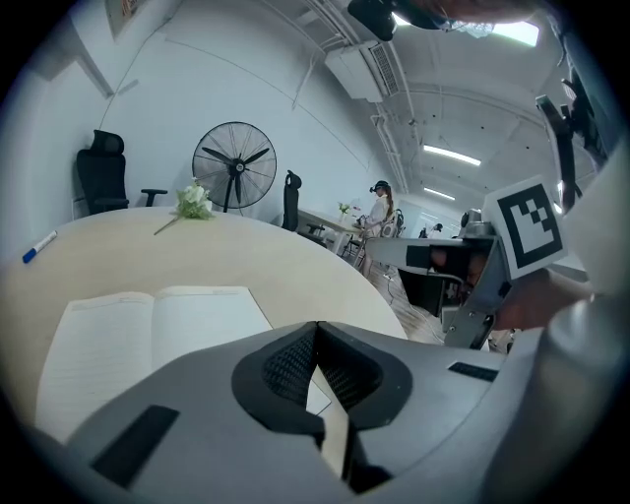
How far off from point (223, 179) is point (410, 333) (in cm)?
280.6

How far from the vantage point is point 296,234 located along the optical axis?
745 millimetres

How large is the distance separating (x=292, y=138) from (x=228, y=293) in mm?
2236

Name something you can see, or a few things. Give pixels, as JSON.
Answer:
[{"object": "notebook", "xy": [147, 330]}]

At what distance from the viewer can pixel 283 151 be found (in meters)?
1.775

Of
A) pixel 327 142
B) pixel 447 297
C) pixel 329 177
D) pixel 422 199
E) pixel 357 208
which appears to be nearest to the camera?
pixel 447 297

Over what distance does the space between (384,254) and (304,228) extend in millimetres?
2031

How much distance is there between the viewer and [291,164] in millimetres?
1972

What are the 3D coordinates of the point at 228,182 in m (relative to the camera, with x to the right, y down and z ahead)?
(-0.834, -0.638, 1.250)

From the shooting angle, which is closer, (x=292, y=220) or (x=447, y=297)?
(x=447, y=297)

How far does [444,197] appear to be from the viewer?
4579 mm

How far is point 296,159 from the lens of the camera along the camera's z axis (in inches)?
78.30

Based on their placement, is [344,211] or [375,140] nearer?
[344,211]

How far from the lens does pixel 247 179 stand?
1311mm

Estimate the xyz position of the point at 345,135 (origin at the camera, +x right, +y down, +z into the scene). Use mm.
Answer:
(584, -2204, 2447)

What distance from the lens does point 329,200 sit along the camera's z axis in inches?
116.32

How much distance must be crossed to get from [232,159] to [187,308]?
141.8 centimetres

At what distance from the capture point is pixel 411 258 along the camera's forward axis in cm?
12.3
